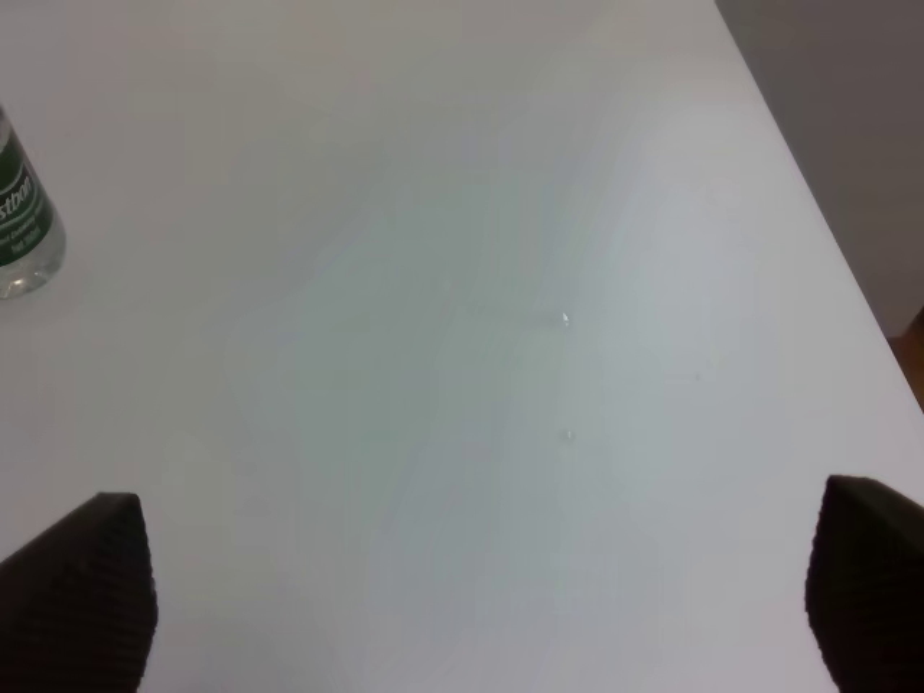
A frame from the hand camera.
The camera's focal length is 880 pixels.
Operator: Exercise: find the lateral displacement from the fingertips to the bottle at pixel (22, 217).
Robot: Left by 7.4 in
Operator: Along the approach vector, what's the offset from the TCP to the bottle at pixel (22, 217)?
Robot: 11.3 in
